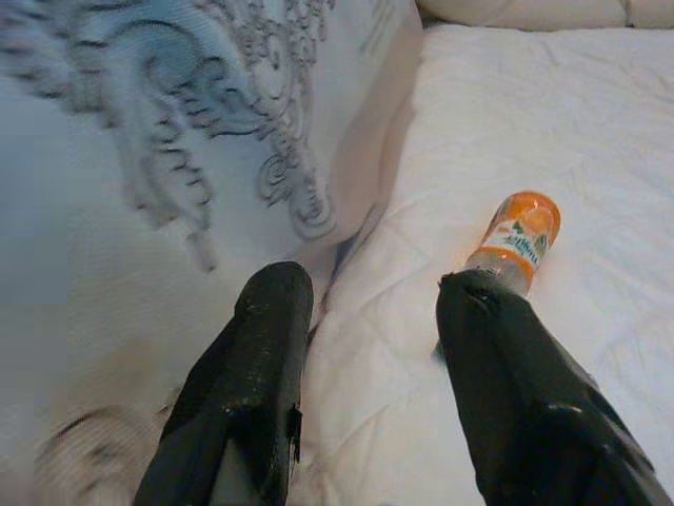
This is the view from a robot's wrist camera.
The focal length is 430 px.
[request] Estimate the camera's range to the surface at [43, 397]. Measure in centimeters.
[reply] ~11.8 centimeters.
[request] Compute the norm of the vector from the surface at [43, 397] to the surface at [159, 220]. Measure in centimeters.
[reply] ~6.6 centimeters.
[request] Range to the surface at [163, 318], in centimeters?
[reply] ~16.1 centimeters.
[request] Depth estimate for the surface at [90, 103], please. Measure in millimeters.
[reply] ~129 millimeters.
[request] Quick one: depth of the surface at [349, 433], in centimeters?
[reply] ~29.4 centimeters.
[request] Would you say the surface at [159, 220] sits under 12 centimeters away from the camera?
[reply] No.
